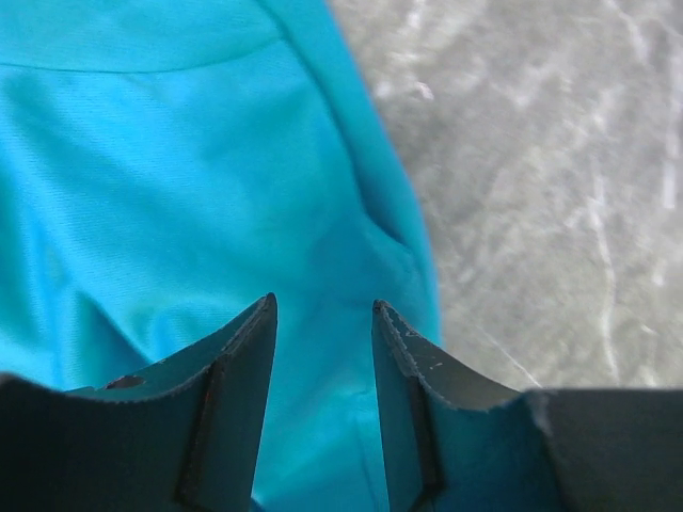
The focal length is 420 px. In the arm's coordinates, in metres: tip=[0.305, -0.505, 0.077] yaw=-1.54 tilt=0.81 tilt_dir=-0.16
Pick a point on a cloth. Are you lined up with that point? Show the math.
Cloth: at (200, 164)
Spot straight below the gripper: (311, 290)
Gap right in the image ≈ -0.044 m
Gap up in the image ≈ 0.052 m
Image right, in the arm's axes = (cos(yaw), sin(yaw)) = (cos(-1.54), sin(-1.54)) = (0.031, -1.000)
Image up, in the arm's axes = (-sin(yaw), cos(yaw)) = (1.000, 0.031)
Move = gap right * image right + gap up * image up = -0.044 * (0.031, -1.000) + 0.052 * (1.000, 0.031) = (0.051, 0.046) m
New position = tip + move = (0.305, -0.505) + (0.051, 0.046) = (0.356, -0.459) m
Length of the move = sqrt(0.051^2 + 0.046^2) = 0.069 m
Lined up (within 0.02 m)? 0.069 >= 0.02, so no
